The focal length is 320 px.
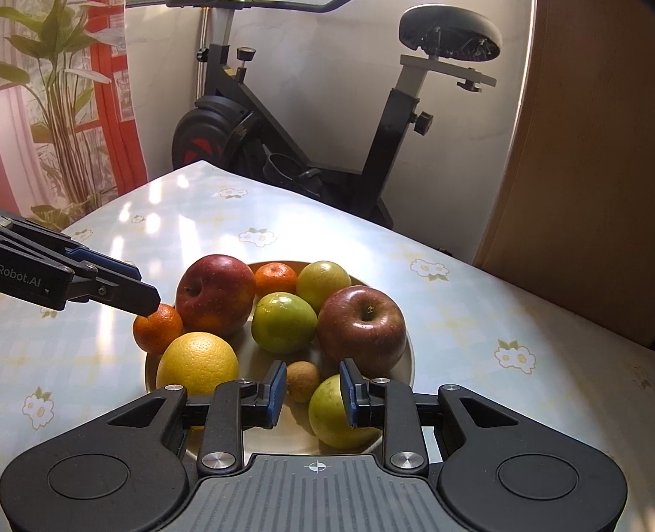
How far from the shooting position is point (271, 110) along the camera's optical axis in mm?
1100

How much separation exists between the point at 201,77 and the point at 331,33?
58.8 centimetres

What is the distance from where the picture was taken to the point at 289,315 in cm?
21.8

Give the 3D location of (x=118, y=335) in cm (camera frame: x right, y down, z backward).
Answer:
(-19.0, 6.0, -24.4)

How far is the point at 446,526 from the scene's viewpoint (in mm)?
37

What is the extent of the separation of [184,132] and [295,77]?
428 millimetres

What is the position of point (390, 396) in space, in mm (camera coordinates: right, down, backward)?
(19, 38, -88)

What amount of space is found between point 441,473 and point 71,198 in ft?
2.93

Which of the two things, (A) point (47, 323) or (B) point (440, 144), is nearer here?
(A) point (47, 323)

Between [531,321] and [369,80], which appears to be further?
[369,80]

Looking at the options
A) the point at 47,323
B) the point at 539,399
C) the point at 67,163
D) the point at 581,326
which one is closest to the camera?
the point at 539,399

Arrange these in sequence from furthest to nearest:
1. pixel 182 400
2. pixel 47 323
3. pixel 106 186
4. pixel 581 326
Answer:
1. pixel 106 186
2. pixel 581 326
3. pixel 47 323
4. pixel 182 400

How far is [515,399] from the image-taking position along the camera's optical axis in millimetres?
214

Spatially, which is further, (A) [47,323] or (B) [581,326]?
(B) [581,326]

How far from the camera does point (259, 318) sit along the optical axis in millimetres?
220

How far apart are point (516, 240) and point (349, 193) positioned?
0.53 m

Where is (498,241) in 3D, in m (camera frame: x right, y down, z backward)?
(0.208, -0.033, -0.351)

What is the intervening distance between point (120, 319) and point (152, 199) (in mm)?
261

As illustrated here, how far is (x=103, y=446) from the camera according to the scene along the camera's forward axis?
0.05 m

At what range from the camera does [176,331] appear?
7.84 inches

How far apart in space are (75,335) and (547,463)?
0.35 m

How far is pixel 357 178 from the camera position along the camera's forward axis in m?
0.79

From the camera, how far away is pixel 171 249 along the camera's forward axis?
1.138 feet
